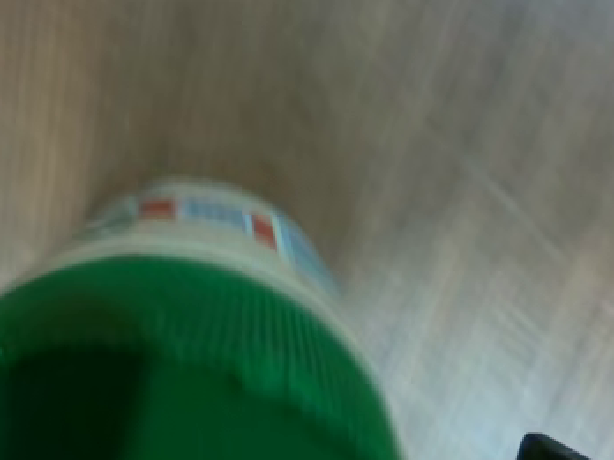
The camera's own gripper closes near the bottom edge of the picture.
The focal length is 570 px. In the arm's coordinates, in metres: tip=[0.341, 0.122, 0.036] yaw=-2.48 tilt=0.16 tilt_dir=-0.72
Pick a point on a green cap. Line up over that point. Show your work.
Green cap: pixel (136, 427)
Spot straight below the gripper: (242, 335)
Error right in the picture ≈ -0.008 m
Error up in the picture ≈ 0.028 m, after correcting for the viewing angle (in raw pixels, the point is below the landing spot)
Picture right, in the arm's axes = (cos(yaw), sin(yaw)) = (cos(-2.48), sin(-2.48)) = (-0.789, -0.614)
Picture up, in the arm's axes = (-sin(yaw), cos(yaw)) = (0.614, -0.789)
Move = error right * picture right + error up * picture up = -0.008 * (-0.789, -0.614) + 0.028 * (0.614, -0.789) = (0.024, -0.017) m
Target = tip + move = (0.341, 0.122) + (0.024, -0.017) = (0.365, 0.105) m
Distance to move = sqrt(0.024^2 + (-0.017)^2) = 0.029 m
Lined up before the move (within 0.02 m)? 0.029 >= 0.02, so no
